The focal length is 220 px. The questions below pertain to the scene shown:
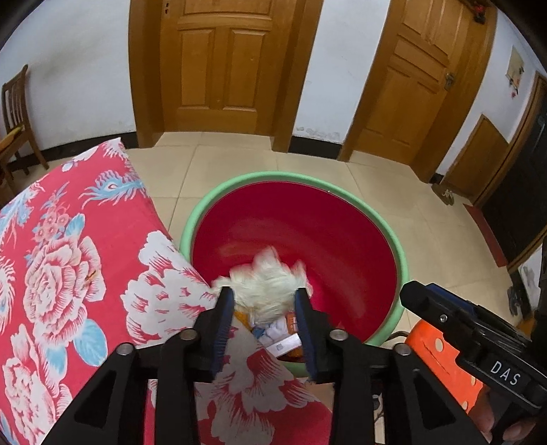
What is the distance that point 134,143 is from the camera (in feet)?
3.814

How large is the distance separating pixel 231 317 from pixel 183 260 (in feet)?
0.271

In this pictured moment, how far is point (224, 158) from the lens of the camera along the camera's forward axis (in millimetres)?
1214

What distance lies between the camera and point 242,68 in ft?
3.574

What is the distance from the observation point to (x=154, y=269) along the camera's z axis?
150 millimetres

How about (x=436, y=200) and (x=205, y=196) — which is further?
(x=436, y=200)

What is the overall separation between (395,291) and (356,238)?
111 mm

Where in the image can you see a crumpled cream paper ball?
[267, 283]

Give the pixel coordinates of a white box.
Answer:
(283, 345)

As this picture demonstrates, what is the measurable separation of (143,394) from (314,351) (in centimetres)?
6.7

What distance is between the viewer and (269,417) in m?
0.096

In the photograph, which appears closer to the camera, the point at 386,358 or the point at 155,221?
the point at 386,358

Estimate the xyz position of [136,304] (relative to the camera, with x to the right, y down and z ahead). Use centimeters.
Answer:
(-10.0, 5.9, 12.8)

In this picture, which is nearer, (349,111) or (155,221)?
(155,221)

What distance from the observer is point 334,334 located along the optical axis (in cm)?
7.4

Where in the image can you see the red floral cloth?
(67, 264)

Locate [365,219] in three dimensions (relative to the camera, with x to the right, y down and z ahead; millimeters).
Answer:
(123, -5, 273)

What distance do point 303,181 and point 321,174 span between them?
1.026 m

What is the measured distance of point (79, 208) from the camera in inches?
6.80

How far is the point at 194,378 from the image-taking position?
0.060 meters
